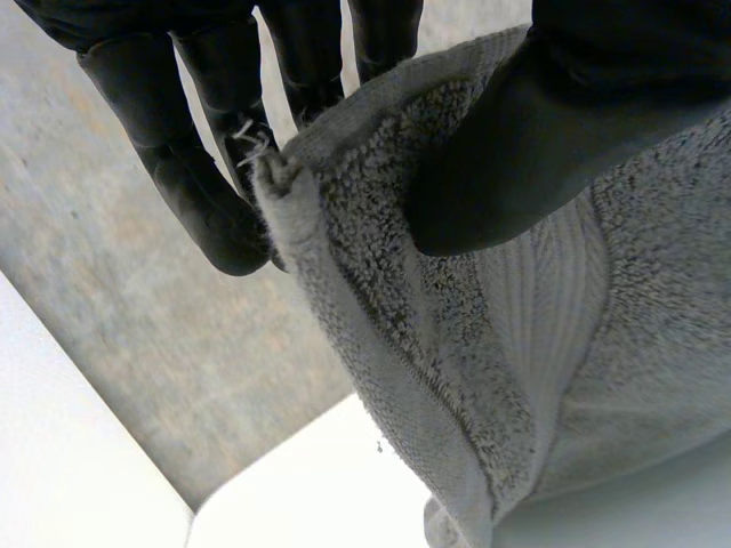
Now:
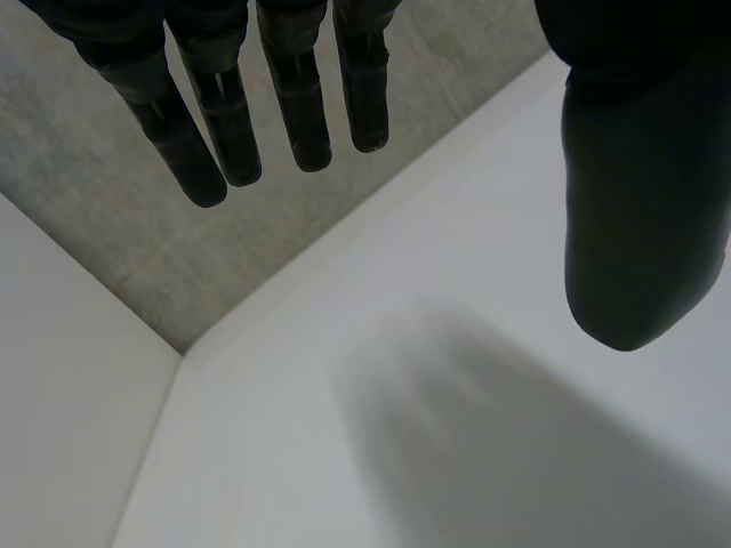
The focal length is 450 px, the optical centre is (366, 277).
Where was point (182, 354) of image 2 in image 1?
[194, 510]
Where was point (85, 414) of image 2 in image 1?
out of view
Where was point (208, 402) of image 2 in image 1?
out of view
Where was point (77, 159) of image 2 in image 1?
[135, 323]
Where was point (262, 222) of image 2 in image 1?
[287, 387]
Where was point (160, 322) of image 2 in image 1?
[178, 475]
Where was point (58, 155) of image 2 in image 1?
[120, 320]
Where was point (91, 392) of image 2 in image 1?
out of view
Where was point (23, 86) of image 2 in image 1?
[105, 263]
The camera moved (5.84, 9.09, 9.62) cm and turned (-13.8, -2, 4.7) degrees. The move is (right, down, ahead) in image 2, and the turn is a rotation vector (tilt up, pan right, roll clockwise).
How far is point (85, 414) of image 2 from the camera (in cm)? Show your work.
Match in image 1: out of view, so can't triangulate
Depth by eye: about 44.0 cm
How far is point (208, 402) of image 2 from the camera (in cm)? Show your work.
Match in image 1: out of view, so can't triangulate
Depth by eye: about 45.8 cm
